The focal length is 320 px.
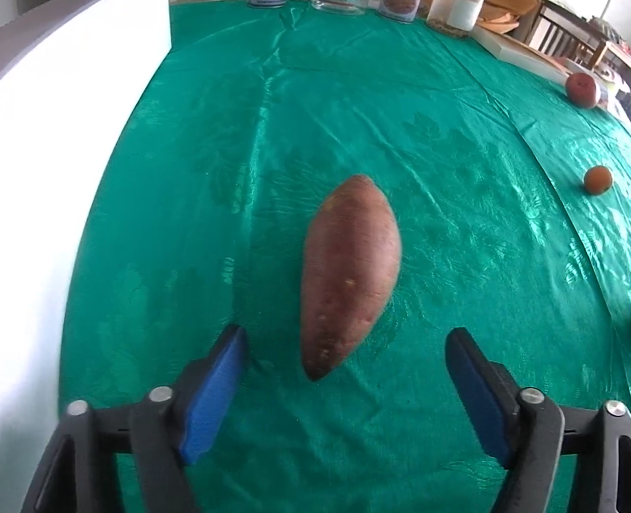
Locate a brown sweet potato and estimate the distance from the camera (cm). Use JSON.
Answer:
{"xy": [349, 266], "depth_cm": 11.3}

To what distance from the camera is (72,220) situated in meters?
0.129

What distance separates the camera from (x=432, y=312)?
0.139 m

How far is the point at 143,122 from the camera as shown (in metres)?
0.192

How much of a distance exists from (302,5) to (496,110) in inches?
13.57

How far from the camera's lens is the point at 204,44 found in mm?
270

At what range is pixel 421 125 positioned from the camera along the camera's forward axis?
0.725 feet

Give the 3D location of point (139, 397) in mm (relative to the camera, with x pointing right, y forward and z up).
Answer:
(-73, 106, -57)

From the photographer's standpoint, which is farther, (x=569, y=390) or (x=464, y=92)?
(x=464, y=92)

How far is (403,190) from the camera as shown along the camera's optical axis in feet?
0.587

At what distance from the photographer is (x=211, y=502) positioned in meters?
0.088

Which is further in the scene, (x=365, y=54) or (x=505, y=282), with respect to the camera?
(x=365, y=54)

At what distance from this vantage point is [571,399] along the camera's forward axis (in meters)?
0.116

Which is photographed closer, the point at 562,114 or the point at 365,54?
the point at 365,54

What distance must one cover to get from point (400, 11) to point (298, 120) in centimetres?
36.8

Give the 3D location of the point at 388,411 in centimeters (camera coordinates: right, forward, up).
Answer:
(2.8, 11.4, -6.2)

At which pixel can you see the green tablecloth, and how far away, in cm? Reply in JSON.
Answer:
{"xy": [451, 138], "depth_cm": 21.8}

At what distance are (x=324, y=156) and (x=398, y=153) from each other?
5.0 cm

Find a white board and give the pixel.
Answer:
(41, 153)

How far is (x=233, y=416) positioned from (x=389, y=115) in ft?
0.731
